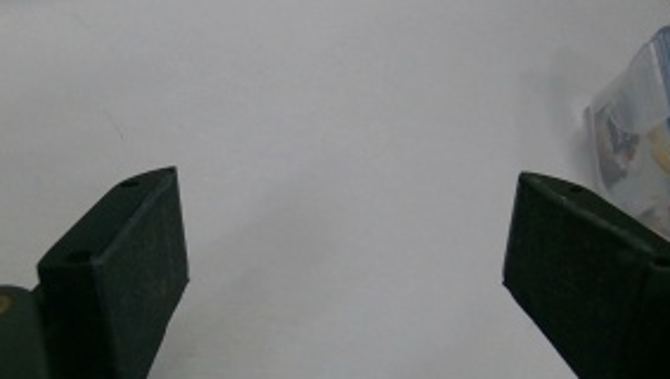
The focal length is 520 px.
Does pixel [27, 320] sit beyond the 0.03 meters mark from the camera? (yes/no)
yes
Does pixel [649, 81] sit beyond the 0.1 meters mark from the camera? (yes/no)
yes
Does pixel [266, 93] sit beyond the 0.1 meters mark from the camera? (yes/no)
yes
